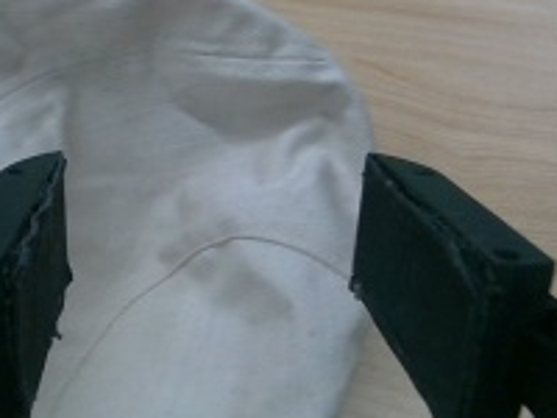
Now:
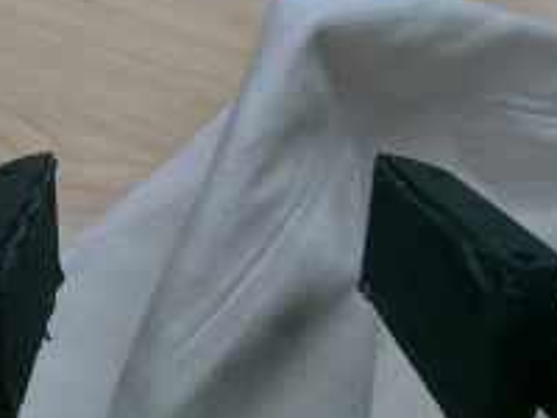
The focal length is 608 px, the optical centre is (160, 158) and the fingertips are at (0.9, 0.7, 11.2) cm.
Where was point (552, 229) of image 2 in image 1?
[257, 155]
